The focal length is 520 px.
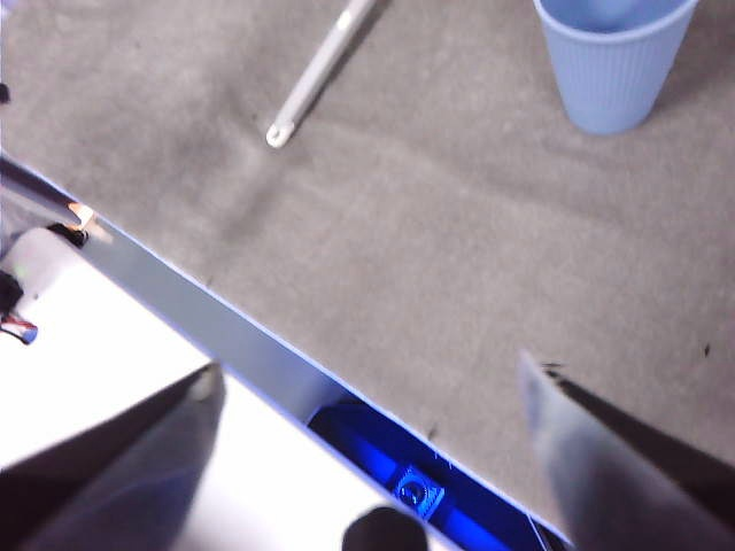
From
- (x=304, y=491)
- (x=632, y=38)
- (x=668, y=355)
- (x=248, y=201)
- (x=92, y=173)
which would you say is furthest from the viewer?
(x=92, y=173)

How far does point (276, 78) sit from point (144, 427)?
1.457 ft

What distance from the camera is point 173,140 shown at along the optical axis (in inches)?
19.29

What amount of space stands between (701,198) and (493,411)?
18.0 cm

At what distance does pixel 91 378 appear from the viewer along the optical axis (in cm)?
42.5

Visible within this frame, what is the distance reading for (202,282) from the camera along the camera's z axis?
0.423 m

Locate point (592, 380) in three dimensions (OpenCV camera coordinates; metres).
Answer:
(0.125, 0.062, 0.303)

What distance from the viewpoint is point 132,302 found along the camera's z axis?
1.450 feet

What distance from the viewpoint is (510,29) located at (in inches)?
15.82

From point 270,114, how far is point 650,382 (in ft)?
1.186

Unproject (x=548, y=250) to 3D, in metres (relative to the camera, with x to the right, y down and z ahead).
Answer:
(0.111, -0.015, 0.336)

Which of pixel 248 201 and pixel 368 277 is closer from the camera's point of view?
pixel 368 277

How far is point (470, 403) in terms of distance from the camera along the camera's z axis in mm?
322

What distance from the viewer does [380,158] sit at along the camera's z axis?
40.4 centimetres

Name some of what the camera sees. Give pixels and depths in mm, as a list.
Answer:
- cup (614,60): 253 mm

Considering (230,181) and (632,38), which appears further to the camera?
(230,181)

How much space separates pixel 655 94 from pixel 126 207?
434 mm

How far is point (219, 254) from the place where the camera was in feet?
1.401
